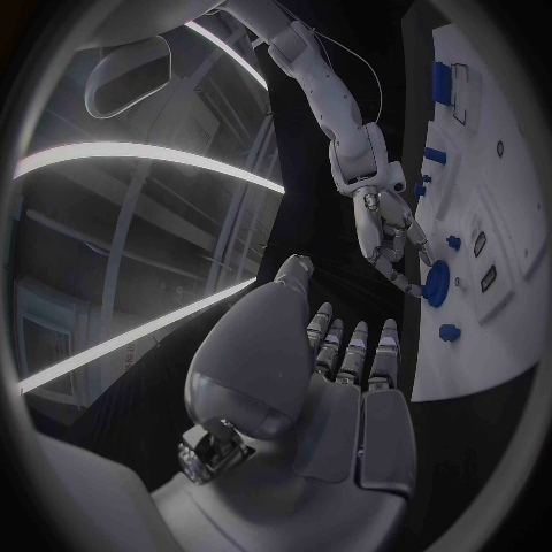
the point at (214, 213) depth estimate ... 2.304 m
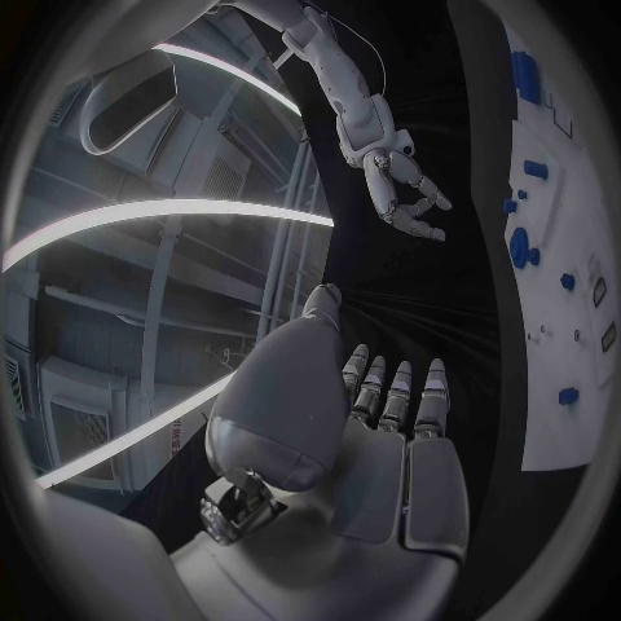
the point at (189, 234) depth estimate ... 1.707 m
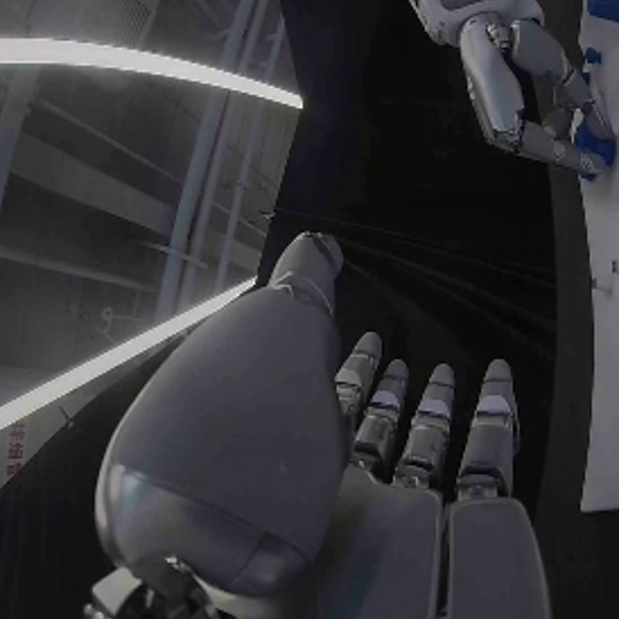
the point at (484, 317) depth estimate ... 0.924 m
